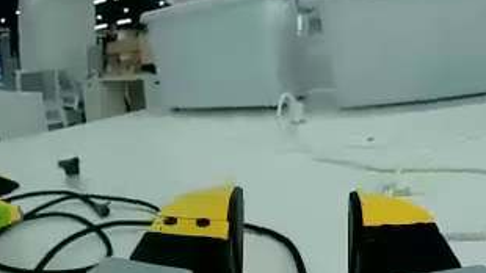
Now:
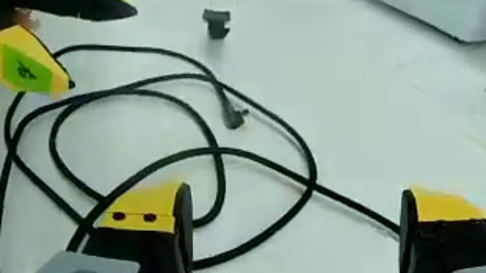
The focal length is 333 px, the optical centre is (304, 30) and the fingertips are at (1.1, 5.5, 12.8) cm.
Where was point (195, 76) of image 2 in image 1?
[64, 198]
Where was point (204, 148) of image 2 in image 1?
[85, 229]
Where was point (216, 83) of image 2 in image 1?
[81, 197]
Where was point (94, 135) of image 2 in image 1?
[13, 246]
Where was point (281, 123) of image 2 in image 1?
[135, 202]
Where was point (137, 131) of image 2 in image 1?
[39, 236]
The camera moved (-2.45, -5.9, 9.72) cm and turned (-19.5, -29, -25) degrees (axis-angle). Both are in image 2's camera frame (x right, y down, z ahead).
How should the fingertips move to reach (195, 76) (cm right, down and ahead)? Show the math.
In image 1: (64, 198)
Lens distortion: too large to triangulate
Estimated depth ≈ 26.5 cm
Right of the camera ≈ -9.1 cm
Down from the camera ≈ 3.8 cm
Offset = (right, down, depth) - fingertips = (-9.1, 3.8, 26.5) - (1.1, 5.5, 12.8) = (-10.2, -1.7, 13.7) cm
Between the fingers? no
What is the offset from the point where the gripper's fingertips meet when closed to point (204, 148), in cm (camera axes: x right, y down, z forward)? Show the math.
In image 1: (85, 229)
Lens distortion: too large to triangulate
Estimated depth ≈ 18.6 cm
Right of the camera ≈ -6.0 cm
Down from the camera ≈ 7.1 cm
Offset = (right, down, depth) - fingertips = (-6.0, 7.1, 18.6) - (1.1, 5.5, 12.8) = (-7.1, 1.6, 5.8) cm
Between the fingers? no
